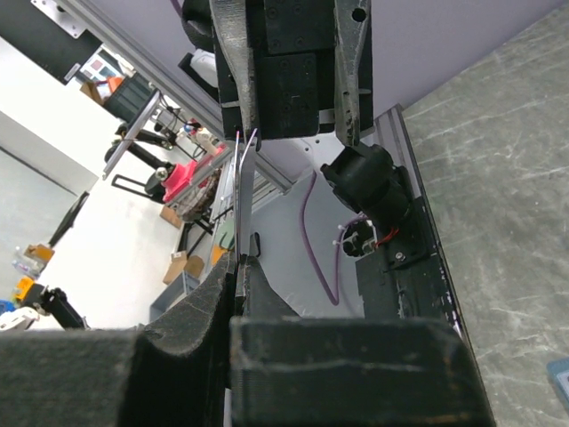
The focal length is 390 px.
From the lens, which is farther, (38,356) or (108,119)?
(108,119)

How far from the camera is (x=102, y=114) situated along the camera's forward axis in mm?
3344

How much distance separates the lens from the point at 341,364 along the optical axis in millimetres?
32

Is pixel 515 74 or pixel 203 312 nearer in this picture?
pixel 203 312

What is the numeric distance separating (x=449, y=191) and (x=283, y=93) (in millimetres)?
416

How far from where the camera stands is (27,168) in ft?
9.74

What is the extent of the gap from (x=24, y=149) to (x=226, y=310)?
355.9cm

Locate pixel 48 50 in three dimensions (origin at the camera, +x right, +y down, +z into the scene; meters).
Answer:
(-0.543, -0.375, 0.841)

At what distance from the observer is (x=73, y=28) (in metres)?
0.86

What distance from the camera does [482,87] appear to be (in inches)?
25.93

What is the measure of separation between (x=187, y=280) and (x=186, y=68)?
2335 mm

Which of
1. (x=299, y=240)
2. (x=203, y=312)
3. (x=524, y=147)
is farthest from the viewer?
(x=299, y=240)

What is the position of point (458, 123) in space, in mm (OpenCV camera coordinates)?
(283, -148, 649)

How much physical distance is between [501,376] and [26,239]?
3168 millimetres

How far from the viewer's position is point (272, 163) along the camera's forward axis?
0.92 meters

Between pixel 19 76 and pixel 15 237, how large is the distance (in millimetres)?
1312

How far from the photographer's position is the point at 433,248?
53.3cm

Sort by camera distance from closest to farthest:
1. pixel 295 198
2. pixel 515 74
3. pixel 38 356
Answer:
pixel 38 356
pixel 515 74
pixel 295 198

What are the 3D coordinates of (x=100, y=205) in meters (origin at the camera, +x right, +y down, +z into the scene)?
(-1.458, -0.060, 2.957)

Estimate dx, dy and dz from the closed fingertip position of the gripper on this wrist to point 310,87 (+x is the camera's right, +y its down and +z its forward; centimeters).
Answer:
(3.2, -9.5, 9.0)

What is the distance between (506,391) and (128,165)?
3119 millimetres

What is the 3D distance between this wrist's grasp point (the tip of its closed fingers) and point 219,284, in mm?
45

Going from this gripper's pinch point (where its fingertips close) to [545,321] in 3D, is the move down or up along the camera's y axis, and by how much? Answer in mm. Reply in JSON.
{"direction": "down", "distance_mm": 87}

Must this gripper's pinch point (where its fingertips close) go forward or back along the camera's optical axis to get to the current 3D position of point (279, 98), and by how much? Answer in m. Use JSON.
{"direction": "forward", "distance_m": 0.093}

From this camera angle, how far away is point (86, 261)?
2.69 meters

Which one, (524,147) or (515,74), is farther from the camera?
(515,74)

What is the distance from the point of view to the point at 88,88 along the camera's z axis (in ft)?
12.33
